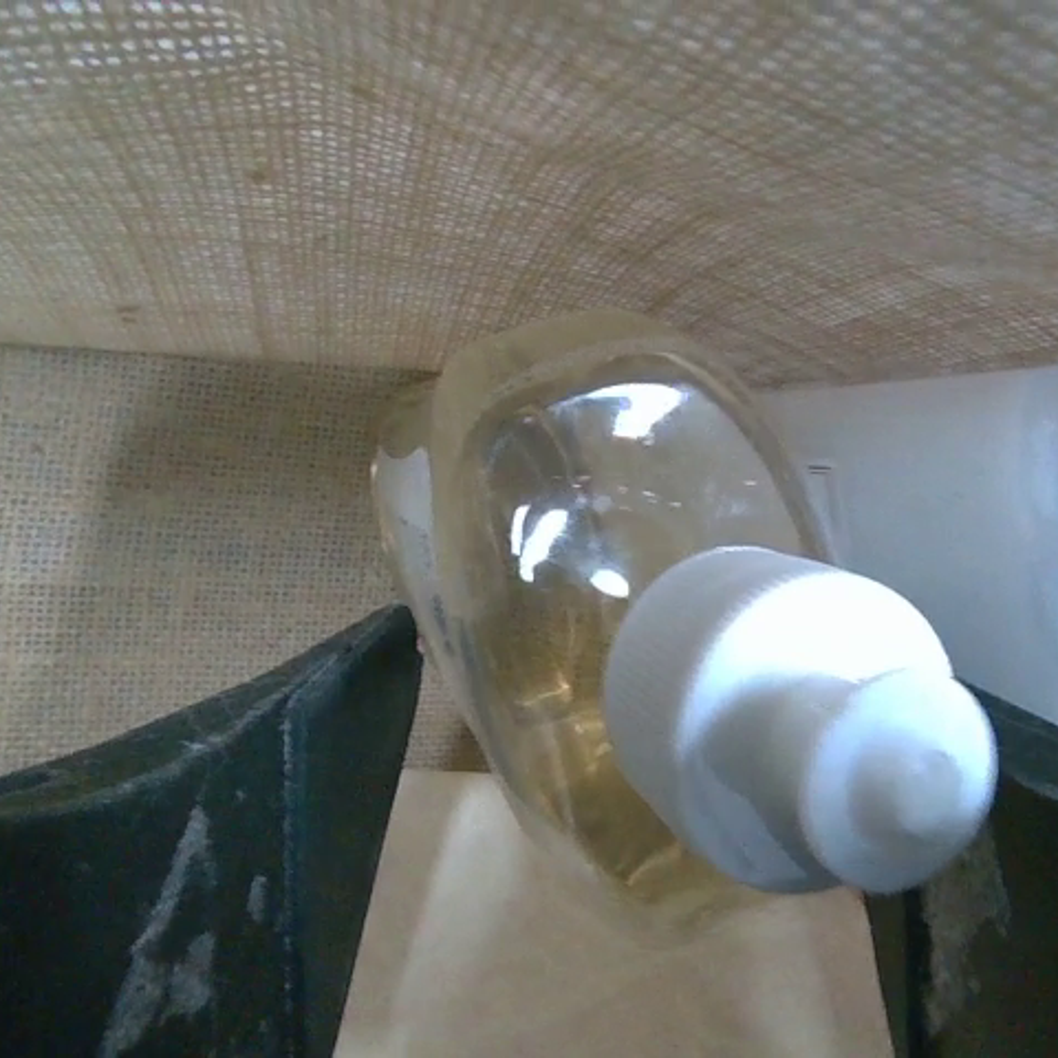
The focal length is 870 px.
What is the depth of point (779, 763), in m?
0.08
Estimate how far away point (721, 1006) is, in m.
0.28
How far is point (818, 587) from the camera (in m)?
0.09
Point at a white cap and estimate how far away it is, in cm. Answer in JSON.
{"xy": [796, 728], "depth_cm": 7.6}
